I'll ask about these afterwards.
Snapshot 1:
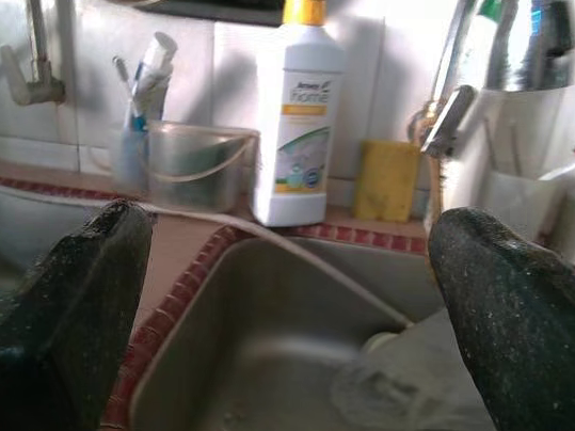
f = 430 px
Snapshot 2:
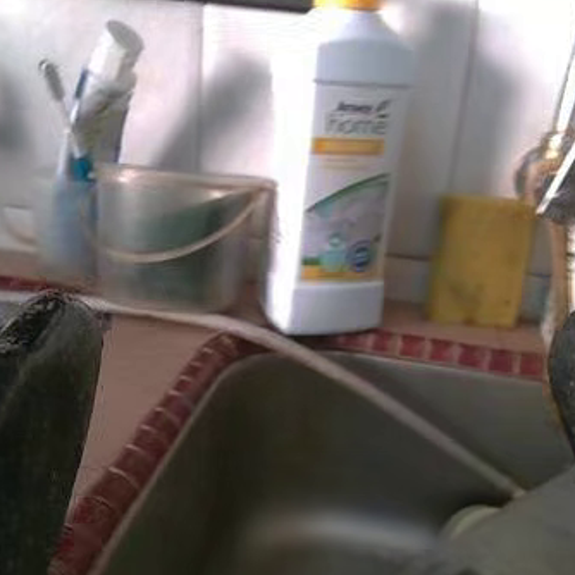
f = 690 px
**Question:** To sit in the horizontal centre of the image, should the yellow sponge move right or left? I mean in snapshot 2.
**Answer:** left

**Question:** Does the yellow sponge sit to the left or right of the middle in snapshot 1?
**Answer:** right

